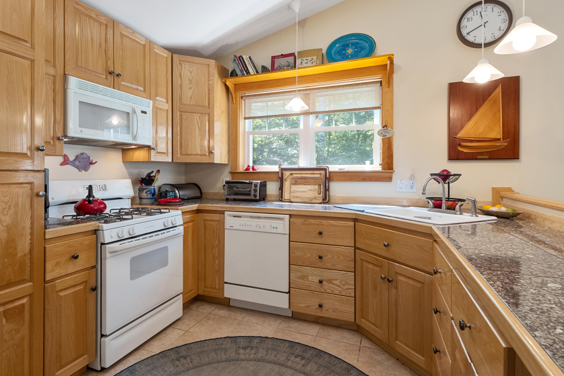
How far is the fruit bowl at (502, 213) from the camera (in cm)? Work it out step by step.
Opposite edges: (479, 210), (519, 214)
Real size ≈ 25.8 cm
Size in the image = √((519 − 479)² + (214 − 210)²) = 40 px
Focal length ≈ 300 px
Distance = focal length × real size ÷ size in the image = 300 × 25.8 ÷ 40 = 193.5 cm
